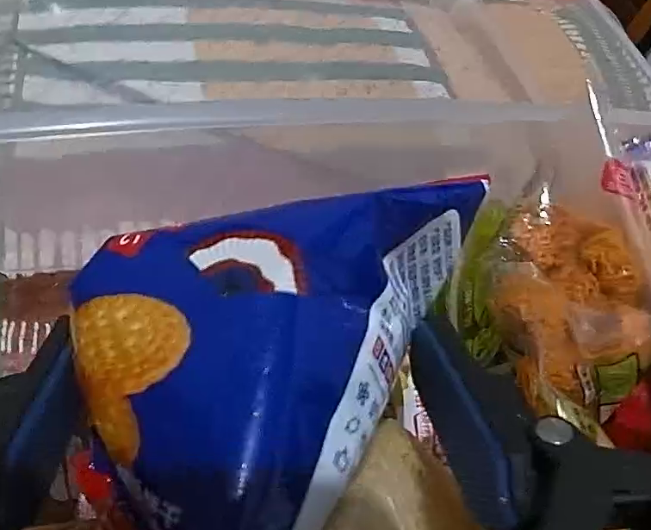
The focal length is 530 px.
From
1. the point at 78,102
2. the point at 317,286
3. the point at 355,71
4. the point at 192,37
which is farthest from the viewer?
the point at 355,71

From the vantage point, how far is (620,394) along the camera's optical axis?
0.130 meters

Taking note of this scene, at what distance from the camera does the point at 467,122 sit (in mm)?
129

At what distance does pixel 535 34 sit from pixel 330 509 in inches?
12.42

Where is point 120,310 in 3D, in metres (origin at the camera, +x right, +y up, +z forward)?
(-0.035, -0.009, 0.087)

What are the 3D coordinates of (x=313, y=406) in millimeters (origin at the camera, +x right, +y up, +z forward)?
(-2, -22, 79)

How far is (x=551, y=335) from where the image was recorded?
0.121 m

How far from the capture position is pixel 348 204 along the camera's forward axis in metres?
0.097

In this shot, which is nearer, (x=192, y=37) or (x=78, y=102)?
(x=78, y=102)

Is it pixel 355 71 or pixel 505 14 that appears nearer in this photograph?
pixel 355 71

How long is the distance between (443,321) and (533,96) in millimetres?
216

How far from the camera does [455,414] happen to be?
0.091m

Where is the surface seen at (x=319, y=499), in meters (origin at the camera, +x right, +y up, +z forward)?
(0.000, -0.037, 0.077)

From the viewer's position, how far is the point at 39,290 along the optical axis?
0.140m

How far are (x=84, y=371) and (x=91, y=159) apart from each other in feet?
0.142

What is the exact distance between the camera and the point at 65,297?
142 millimetres

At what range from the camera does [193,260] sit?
0.295ft

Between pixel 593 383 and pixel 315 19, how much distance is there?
0.205 metres

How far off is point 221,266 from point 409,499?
5.1 centimetres

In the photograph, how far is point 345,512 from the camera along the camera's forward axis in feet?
0.264

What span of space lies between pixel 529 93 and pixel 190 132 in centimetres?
23.3

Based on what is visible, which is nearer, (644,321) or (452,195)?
(452,195)

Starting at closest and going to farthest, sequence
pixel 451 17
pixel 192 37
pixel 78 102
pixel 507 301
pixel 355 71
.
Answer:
pixel 507 301 < pixel 78 102 < pixel 192 37 < pixel 355 71 < pixel 451 17
